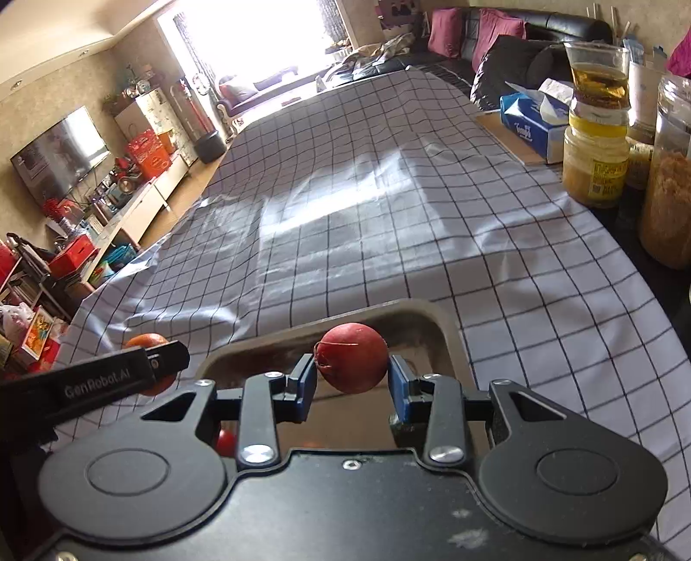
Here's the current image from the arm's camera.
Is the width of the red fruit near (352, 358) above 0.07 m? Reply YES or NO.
NO
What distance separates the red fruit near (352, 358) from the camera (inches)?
approx. 5.0 in
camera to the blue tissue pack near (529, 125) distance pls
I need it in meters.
approx. 0.380 m
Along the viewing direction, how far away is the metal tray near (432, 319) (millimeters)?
approx. 252 mm
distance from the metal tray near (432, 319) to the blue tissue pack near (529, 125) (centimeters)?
approx. 34.9 cm
